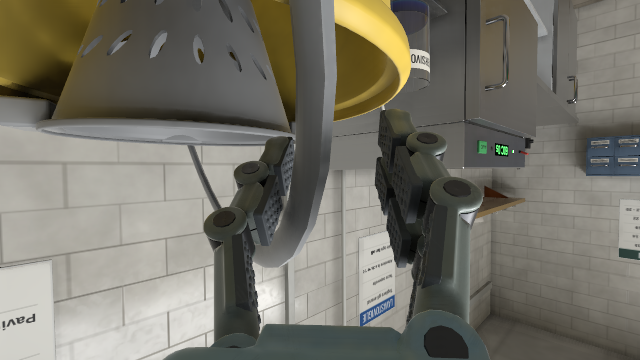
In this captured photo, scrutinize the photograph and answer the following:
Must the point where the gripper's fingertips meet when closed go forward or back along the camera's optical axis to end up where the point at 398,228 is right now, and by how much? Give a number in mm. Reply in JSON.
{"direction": "back", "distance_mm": 32}

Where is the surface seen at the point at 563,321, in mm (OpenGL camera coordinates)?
(1960, -1139, -2360)

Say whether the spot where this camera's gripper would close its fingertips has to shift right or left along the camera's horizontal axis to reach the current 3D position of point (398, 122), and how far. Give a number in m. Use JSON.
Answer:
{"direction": "right", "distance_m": 0.026}

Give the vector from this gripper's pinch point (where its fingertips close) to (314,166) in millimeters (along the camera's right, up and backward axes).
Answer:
(-9, -6, 54)

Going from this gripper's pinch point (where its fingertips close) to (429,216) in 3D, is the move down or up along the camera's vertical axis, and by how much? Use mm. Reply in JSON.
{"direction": "down", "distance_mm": 22}

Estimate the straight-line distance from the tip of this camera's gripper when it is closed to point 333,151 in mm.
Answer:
837

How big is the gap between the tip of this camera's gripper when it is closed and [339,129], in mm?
826

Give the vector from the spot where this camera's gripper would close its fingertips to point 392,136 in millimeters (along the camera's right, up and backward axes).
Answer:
(21, 7, 28)

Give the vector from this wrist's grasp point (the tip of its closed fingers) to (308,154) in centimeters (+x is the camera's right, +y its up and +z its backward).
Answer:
(-1.1, -0.2, 5.5)

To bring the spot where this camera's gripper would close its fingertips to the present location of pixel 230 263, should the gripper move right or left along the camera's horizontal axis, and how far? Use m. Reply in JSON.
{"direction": "left", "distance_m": 0.035}

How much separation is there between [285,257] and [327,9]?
4.41 inches

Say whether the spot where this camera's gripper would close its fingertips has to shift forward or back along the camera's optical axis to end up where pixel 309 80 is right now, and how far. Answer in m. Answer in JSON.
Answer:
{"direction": "back", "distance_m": 0.068}

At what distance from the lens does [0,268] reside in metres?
0.57

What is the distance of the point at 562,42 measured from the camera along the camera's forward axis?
1723 millimetres

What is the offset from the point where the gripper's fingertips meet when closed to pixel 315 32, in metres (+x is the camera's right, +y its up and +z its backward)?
(-0.009, 0.025, 0.074)

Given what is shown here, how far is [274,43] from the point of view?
0.36 metres

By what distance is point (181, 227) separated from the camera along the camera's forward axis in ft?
2.67

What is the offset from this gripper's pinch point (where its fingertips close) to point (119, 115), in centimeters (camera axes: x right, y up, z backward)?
(-13.9, 3.2, -4.7)
